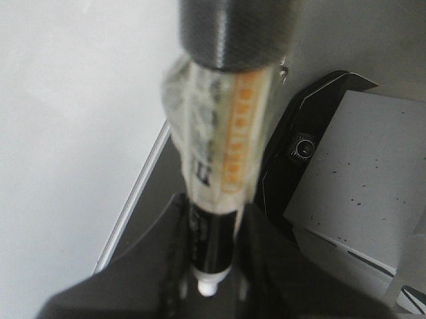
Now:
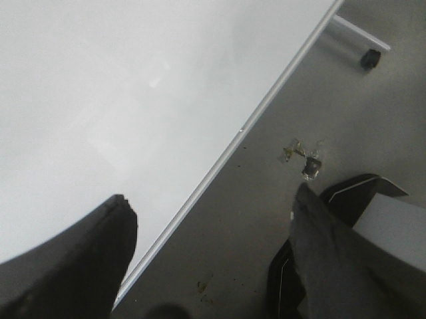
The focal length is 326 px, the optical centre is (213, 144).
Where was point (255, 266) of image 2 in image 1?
hidden
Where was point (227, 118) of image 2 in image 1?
[177, 43]
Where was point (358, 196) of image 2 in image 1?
[329, 97]
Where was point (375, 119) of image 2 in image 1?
[337, 9]
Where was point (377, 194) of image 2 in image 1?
[347, 91]
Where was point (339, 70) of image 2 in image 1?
out of view
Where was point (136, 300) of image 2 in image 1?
[127, 241]
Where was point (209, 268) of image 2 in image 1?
hidden
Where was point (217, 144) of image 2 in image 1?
hidden
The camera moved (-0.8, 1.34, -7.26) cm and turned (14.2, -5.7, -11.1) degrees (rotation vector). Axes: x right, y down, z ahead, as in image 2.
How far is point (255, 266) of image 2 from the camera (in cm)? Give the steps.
Same point in image 1: hidden, so can't triangulate
Depth: about 104.4 cm
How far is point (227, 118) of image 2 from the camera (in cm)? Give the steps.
Same point in image 1: (177, 43)
Lens distortion: small
Corrected for the turn = (177, 43) rotated by (-14.2, 5.7, 11.1) degrees = (222, 125)
Disparity in y = 125 - 118 = 7 px, too small to triangulate
Depth: about 42.9 cm
